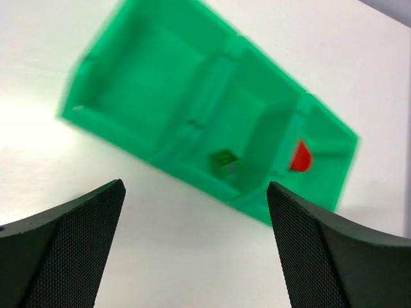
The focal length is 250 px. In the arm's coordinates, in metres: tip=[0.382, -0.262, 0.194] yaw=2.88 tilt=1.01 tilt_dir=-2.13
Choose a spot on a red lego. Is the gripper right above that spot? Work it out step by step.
Red lego: at (299, 157)
Spot straight below the gripper: (139, 177)
Offset right in the picture ≈ 0.229 m
Offset up in the picture ≈ 0.030 m
Picture right, in the arm's axes = (cos(yaw), sin(yaw)) = (cos(2.88), sin(2.88)) = (-0.966, 0.259)
Picture up, in the arm's axes = (-sin(yaw), cos(yaw)) = (-0.259, -0.966)
Move = offset right * picture right + offset up * picture up = 0.229 * (-0.966, 0.259) + 0.030 * (-0.259, -0.966) = (-0.229, 0.030) m
New position = tip + move = (0.382, -0.262) + (-0.229, 0.030) = (0.153, -0.232) m
Length of the move = sqrt((-0.229)^2 + 0.030^2) = 0.231 m
Lined up (within 0.02 m)? 0.231 >= 0.02, so no
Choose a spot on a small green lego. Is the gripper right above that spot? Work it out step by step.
Small green lego: at (225, 161)
Spot straight below the gripper: (139, 177)
Offset right in the picture ≈ 0.106 m
Offset up in the picture ≈ 0.021 m
Picture right, in the arm's axes = (cos(yaw), sin(yaw)) = (cos(2.88), sin(2.88)) = (-0.966, 0.259)
Picture up, in the arm's axes = (-sin(yaw), cos(yaw)) = (-0.259, -0.966)
Move = offset right * picture right + offset up * picture up = 0.106 * (-0.966, 0.259) + 0.021 * (-0.259, -0.966) = (-0.108, 0.007) m
New position = tip + move = (0.382, -0.262) + (-0.108, 0.007) = (0.274, -0.255) m
Length of the move = sqrt((-0.108)^2 + 0.007^2) = 0.108 m
Lined up (within 0.02 m)? 0.108 >= 0.02, so no
